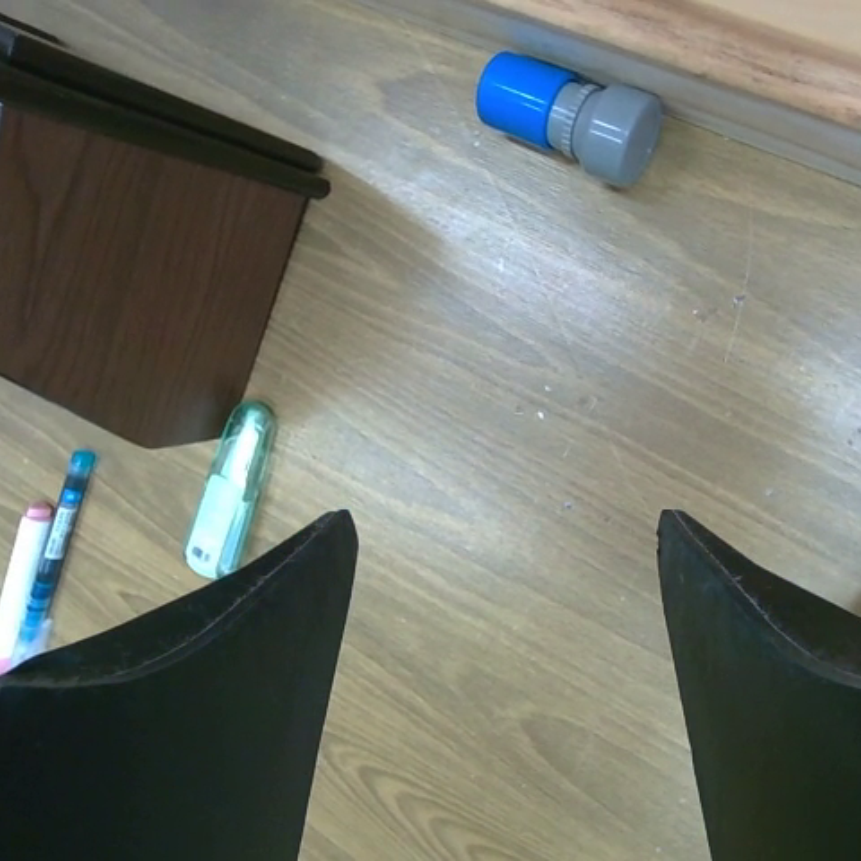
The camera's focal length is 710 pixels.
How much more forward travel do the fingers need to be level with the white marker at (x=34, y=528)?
11.9cm
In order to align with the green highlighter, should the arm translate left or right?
Left
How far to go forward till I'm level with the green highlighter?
9.2cm
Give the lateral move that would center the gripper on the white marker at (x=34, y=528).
25.5cm left
